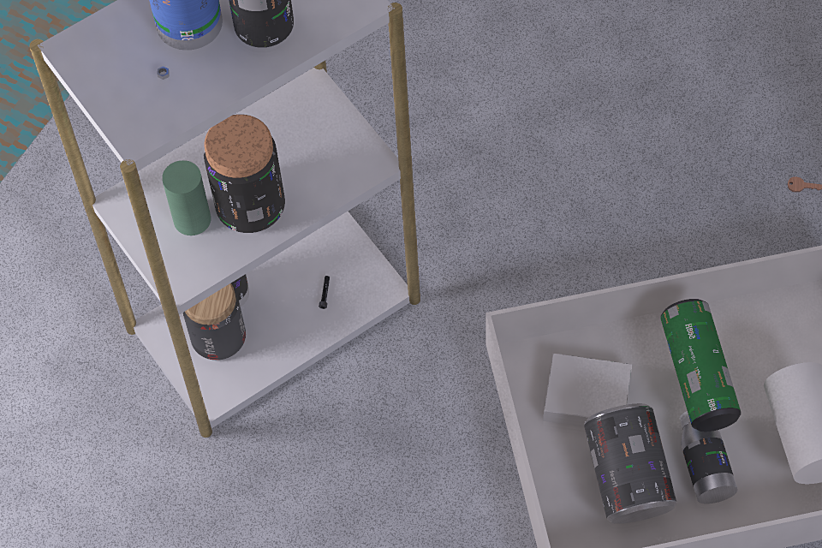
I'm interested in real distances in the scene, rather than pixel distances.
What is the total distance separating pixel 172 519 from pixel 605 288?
1.720 feet

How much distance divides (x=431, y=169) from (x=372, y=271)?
157mm

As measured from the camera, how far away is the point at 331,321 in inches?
88.24

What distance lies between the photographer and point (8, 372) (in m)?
2.241

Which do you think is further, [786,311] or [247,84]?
[786,311]

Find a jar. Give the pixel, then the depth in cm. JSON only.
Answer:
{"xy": [244, 174], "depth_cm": 189.6}

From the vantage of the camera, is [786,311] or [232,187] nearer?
[232,187]

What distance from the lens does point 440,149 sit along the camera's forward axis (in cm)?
236.3

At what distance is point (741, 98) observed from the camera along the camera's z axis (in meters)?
2.383

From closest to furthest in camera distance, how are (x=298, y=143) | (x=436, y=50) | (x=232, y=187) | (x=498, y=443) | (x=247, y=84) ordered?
(x=247, y=84)
(x=232, y=187)
(x=298, y=143)
(x=498, y=443)
(x=436, y=50)

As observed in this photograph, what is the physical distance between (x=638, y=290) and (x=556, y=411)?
0.159 meters

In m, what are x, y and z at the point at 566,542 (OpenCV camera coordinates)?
(0.163, 0.281, 2.120)

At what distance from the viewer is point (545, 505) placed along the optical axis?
7.022 ft

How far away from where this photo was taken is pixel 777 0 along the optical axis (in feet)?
8.036

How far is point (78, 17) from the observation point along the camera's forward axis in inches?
134.57

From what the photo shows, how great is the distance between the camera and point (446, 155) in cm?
235.9

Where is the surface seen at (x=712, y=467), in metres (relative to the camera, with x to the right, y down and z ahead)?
(0.314, 0.202, 2.108)

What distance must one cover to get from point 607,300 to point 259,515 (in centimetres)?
43.9
